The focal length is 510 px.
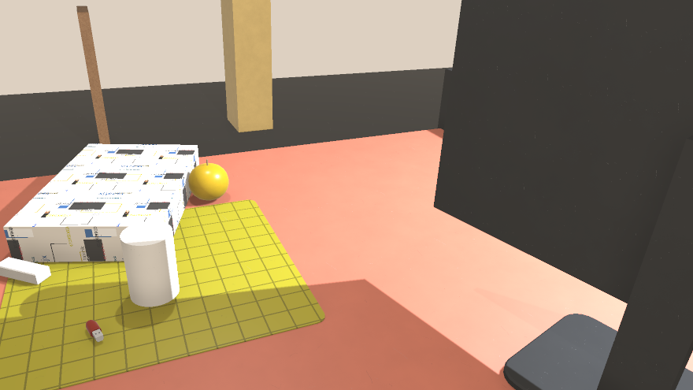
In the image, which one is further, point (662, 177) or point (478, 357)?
point (478, 357)

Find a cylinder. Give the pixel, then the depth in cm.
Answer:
[150, 263], 58.6 cm

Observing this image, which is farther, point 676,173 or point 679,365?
point 679,365

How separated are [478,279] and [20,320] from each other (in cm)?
56.9

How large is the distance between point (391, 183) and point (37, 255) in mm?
592

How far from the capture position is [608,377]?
19.59 inches

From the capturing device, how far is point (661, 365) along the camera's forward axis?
454 mm

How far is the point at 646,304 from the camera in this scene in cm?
45.1

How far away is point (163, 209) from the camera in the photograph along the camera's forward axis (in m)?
0.717

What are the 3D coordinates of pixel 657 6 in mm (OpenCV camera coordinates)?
(251, -152, 411)

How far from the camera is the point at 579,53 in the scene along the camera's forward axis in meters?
0.468

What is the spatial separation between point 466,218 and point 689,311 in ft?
0.820

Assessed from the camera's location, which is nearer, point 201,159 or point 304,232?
point 304,232

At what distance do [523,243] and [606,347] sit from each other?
0.153m

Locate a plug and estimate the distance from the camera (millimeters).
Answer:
(94, 330), 557 millimeters

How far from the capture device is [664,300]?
438 millimetres

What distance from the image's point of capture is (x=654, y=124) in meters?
0.434

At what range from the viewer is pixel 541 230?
1.786ft

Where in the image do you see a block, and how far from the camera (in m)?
(23, 270), 0.638 m

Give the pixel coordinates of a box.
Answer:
(102,202)

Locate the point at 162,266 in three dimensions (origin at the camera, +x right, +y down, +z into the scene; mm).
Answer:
(-217, 84, 597)
